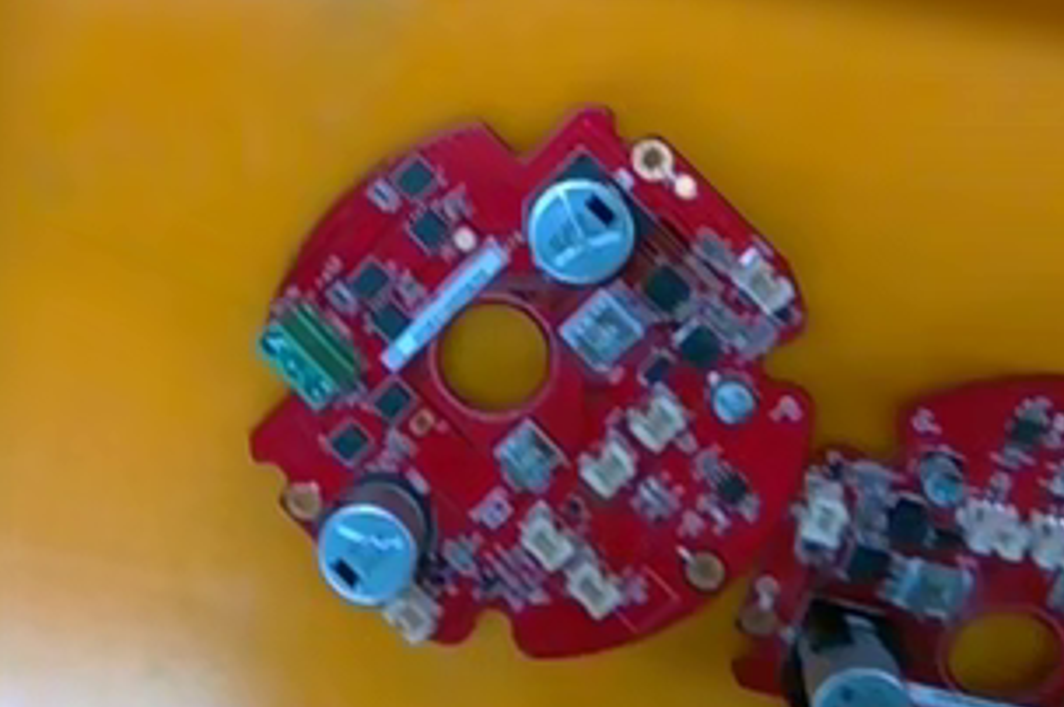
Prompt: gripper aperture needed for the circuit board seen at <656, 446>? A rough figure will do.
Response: 90 millimeters.

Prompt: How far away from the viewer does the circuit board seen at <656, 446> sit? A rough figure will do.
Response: 225 millimeters.

